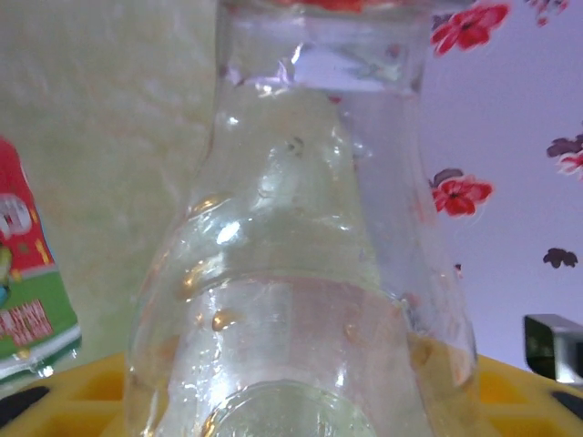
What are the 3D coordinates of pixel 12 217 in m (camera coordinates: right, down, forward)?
(-0.135, -0.001, 0.172)

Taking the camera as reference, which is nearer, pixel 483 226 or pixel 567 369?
pixel 567 369

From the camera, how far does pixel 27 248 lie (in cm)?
17.5

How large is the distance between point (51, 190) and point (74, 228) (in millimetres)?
29

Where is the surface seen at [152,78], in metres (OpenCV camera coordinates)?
(-0.128, -0.128, 0.326)

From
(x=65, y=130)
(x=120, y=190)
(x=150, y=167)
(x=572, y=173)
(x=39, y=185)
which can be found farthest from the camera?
(x=572, y=173)

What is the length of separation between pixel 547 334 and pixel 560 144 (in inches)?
15.94

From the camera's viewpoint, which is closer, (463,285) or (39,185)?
(39,185)

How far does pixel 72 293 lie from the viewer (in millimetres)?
239

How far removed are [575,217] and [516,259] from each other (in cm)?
10.1

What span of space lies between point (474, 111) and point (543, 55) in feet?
0.380

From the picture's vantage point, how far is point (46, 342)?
6.72 inches

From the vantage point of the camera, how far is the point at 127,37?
31.3 cm

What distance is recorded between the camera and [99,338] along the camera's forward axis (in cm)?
24.7

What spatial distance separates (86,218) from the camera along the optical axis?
25.6 cm

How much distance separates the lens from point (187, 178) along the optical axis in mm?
336

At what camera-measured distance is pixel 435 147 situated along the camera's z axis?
62.9 centimetres

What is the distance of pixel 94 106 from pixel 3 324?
18.1 centimetres

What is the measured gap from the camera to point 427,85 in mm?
623

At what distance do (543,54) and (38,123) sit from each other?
64.5 centimetres

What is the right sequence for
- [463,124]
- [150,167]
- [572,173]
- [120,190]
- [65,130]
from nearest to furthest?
[65,130], [120,190], [150,167], [572,173], [463,124]

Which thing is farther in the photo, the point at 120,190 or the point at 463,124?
the point at 463,124

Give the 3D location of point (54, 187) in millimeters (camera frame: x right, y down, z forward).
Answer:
(-163, -21, 243)
